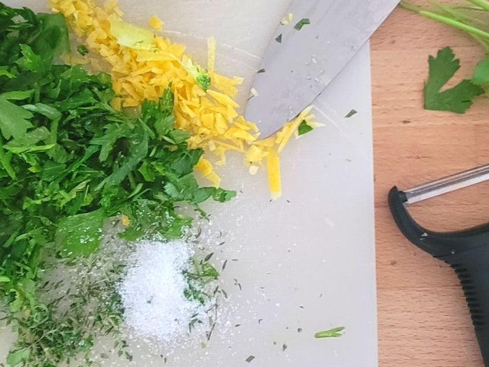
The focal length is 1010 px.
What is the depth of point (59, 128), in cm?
37.6
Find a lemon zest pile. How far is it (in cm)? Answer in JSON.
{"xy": [187, 93], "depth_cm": 39.4}
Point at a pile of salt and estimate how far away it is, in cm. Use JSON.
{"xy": [157, 291], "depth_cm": 39.7}
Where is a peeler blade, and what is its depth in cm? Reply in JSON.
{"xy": [466, 178], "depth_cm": 39.1}
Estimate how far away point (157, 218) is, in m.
0.388
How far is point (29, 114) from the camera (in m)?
0.366
